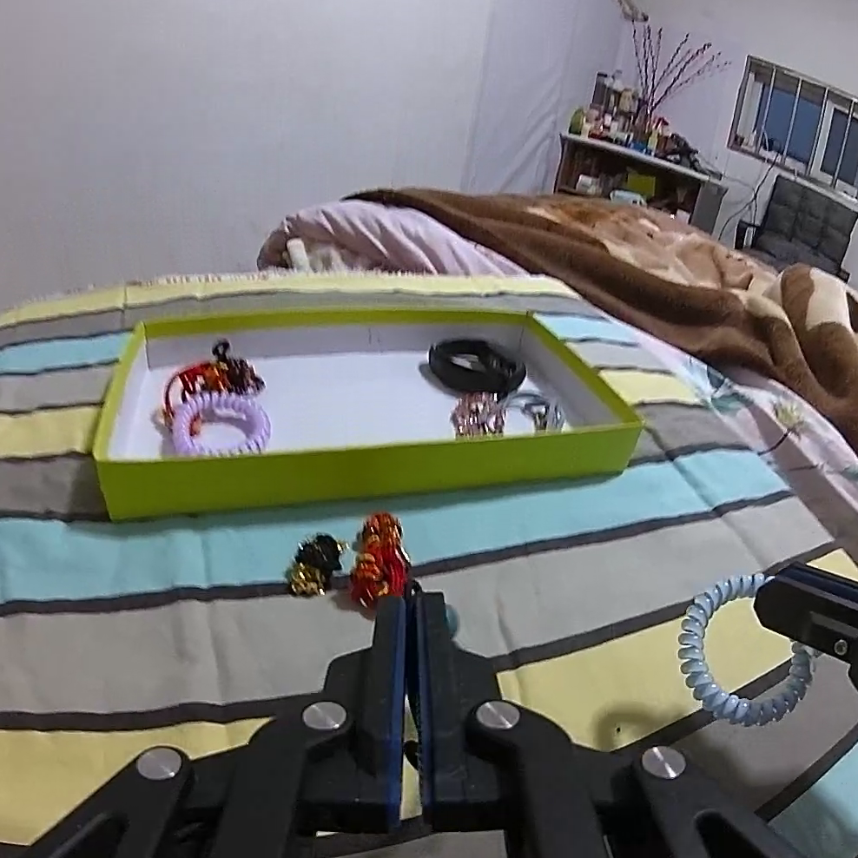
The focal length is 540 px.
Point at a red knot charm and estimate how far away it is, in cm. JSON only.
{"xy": [207, 378], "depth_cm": 27.7}
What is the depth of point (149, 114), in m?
0.942
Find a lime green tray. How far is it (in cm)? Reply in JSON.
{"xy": [364, 473], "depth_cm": 24.0}
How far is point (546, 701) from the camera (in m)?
0.180
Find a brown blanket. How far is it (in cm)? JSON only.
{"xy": [807, 326], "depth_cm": 60.6}
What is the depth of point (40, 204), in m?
0.883
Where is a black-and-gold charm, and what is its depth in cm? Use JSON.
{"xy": [316, 564], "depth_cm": 20.8}
